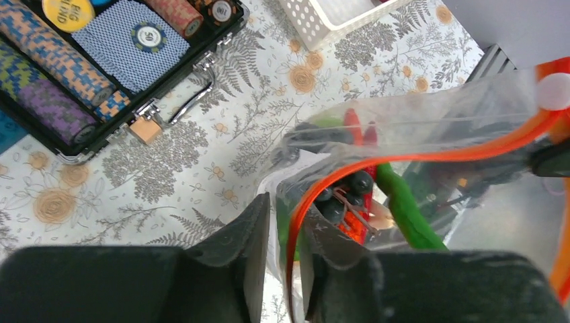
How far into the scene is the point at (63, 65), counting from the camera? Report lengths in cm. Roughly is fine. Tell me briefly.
Relative to the camera, the point at (63, 65) sits at a depth of 31 cm.

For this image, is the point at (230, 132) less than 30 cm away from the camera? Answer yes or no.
No.

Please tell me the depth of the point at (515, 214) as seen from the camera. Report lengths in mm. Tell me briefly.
The range from the camera to the point at (515, 214) is 569 mm.

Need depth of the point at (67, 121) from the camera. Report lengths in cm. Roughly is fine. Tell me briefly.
From the lens, the point at (67, 121) is about 30 cm away.

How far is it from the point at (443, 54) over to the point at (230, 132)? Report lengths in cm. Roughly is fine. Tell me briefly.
As the crow flies, the point at (443, 54) to the point at (230, 132) is 46 cm.

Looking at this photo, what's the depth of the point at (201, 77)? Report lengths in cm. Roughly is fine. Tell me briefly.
The point at (201, 77) is at a depth of 40 cm.

